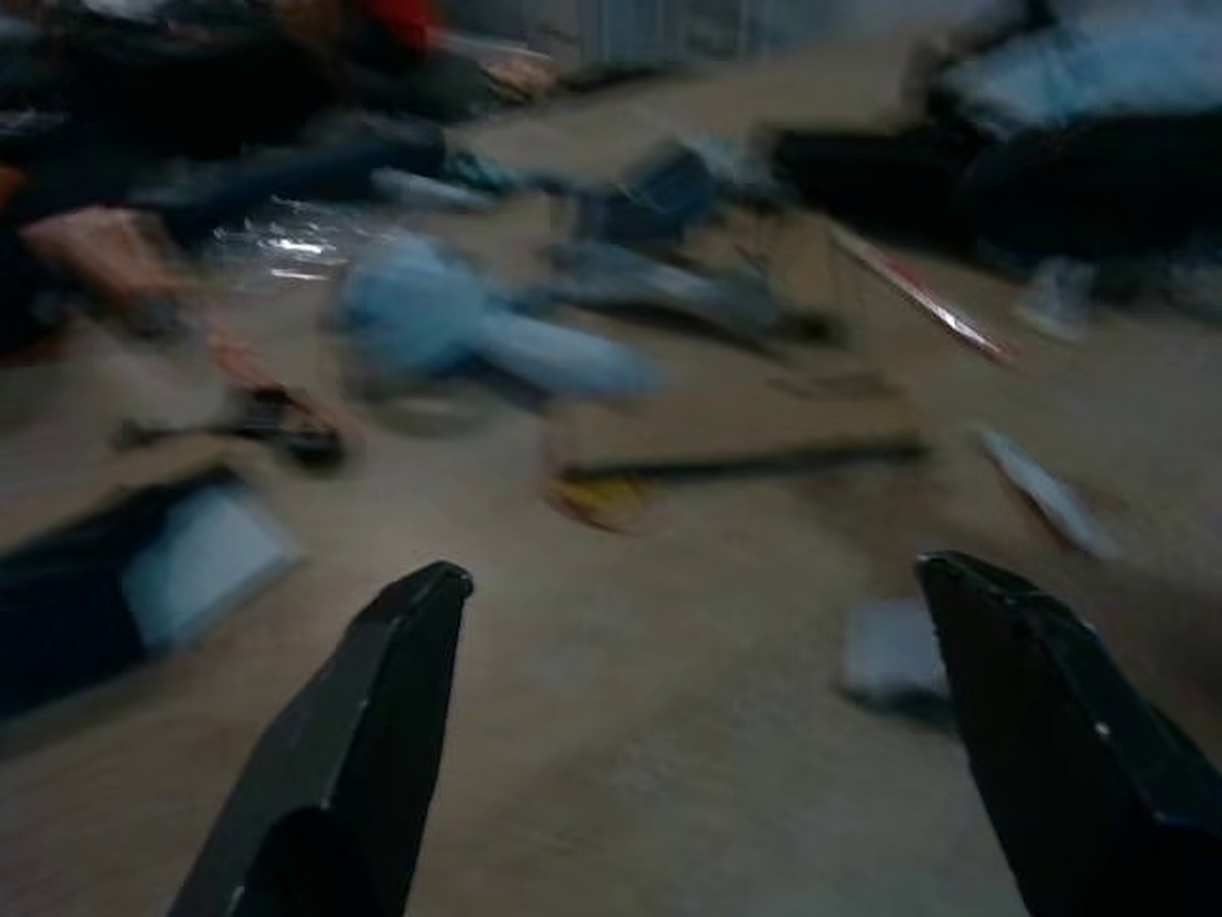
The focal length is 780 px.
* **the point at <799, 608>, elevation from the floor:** 0.0in
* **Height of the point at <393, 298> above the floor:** 1.6in
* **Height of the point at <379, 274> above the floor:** 1.8in
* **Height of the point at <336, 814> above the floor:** 5.9in
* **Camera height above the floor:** 8.4in
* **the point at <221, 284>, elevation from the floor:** 0.0in
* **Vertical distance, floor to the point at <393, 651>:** 5.7in
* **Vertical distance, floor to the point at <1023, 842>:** 5.0in
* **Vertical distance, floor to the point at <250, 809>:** 6.0in
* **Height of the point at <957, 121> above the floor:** 1.6in
